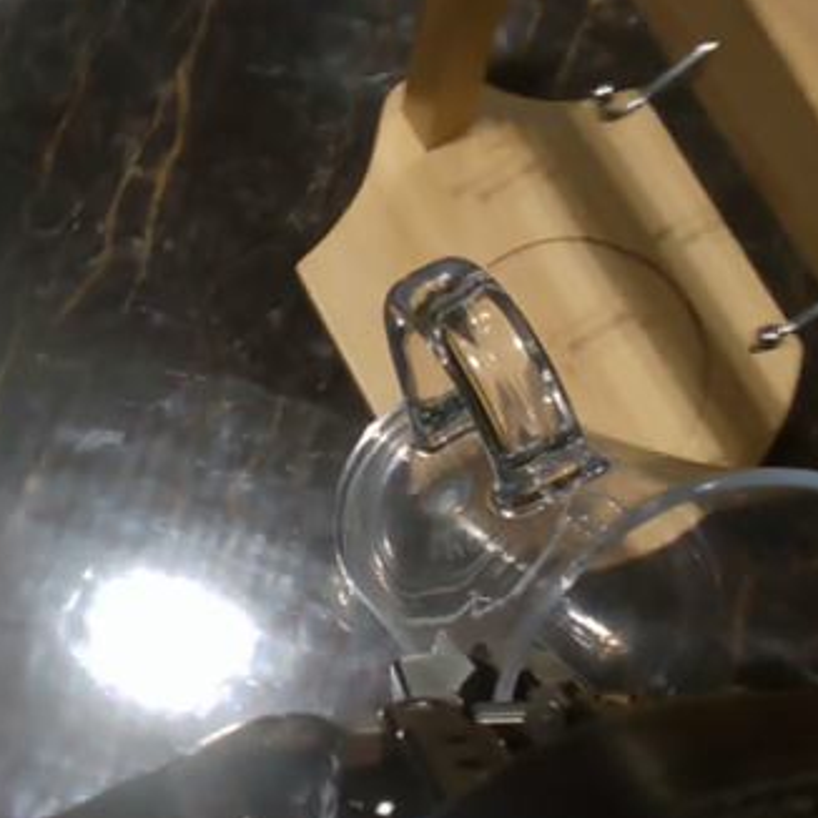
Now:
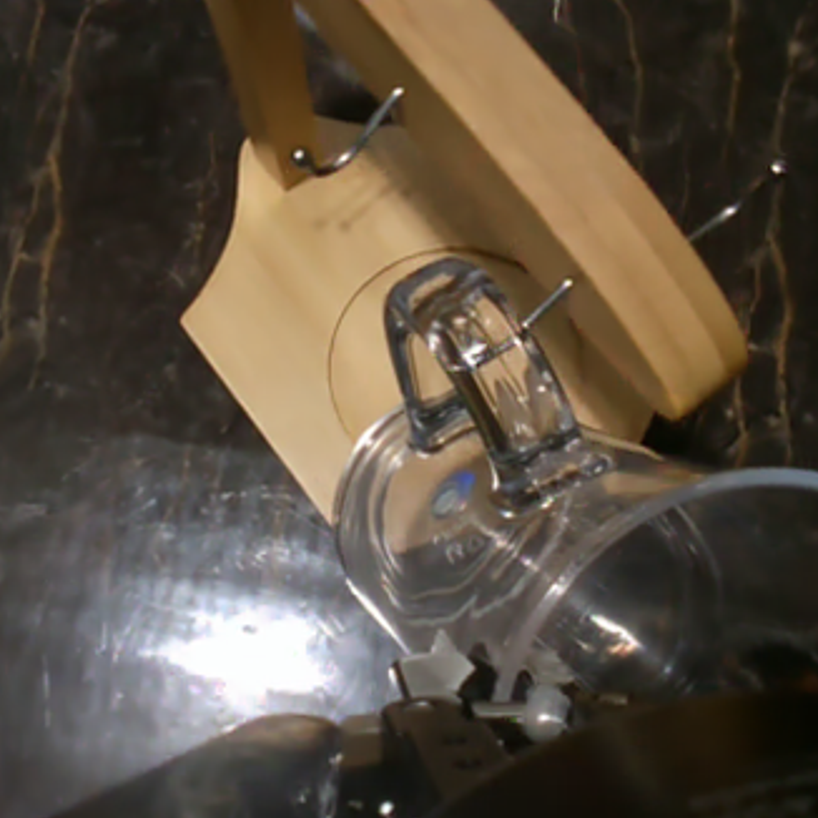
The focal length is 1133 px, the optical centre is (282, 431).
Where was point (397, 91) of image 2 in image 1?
[706, 46]
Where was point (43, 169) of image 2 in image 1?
[171, 84]
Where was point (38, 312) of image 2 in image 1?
[144, 232]
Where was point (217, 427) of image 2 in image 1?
[315, 383]
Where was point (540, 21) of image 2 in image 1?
hidden
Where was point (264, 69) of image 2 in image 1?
[463, 13]
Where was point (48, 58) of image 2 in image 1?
out of view
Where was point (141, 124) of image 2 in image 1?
[280, 55]
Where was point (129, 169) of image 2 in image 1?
[261, 100]
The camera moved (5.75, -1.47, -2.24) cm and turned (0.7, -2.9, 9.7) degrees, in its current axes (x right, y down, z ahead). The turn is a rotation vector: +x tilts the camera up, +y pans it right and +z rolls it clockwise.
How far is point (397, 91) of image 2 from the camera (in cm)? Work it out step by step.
Match in image 1: (706, 46)
Lens distortion: small
Without the rotation = (706, 46) rotated by (-0.7, 2.9, -9.7) degrees = (699, -17)
Parallax in x = 699 - 397 = 302 px
Pixels from centre = 699 - 282 = 417 px
Depth = (focal length · move right - pixels from centre · move ahead) / parallax = (1133 · 5.75 - 417 · (-2.24)) / 302 = (6514.75 - (-934.08)) / 302 = 7448.83 / 302 = 24.7 cm
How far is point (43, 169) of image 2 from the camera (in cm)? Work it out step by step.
Match in image 1: (171, 84)
Lens distortion: small
Without the rotation = (171, 84) rotated by (-0.7, 2.9, -9.7) degrees = (174, 119)
Parallax in x = 174 - 43 = 131 px
Pixels from centre = 174 - 282 = -108 px
Depth = (focal length · move right - pixels from centre · move ahead) / parallax = (1133 · 5.75 - (-108) · (-2.24)) / 131 = (6514.75 - 241.92) / 131 = 6272.83 / 131 = 47.9 cm
